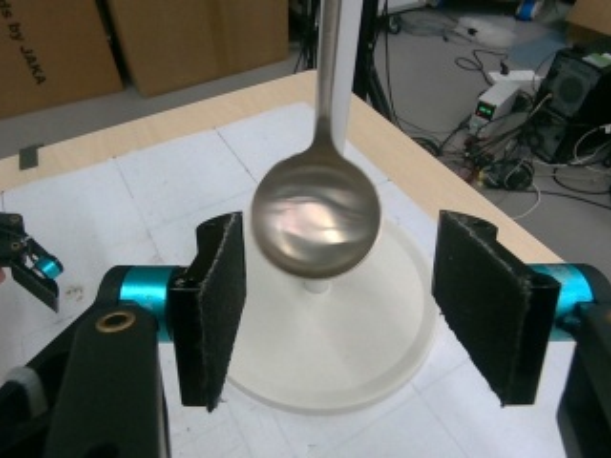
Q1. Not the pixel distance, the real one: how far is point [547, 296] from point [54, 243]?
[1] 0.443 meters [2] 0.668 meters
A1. 1

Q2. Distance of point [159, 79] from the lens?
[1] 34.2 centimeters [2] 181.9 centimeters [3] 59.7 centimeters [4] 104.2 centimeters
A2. 2

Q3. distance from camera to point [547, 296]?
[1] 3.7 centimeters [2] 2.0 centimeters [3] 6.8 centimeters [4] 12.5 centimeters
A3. 3

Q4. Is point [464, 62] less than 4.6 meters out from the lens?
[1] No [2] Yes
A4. 2

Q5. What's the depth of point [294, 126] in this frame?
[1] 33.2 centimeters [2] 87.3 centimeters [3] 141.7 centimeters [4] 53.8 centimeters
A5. 4

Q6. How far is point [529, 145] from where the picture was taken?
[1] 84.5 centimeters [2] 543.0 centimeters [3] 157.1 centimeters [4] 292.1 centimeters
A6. 3

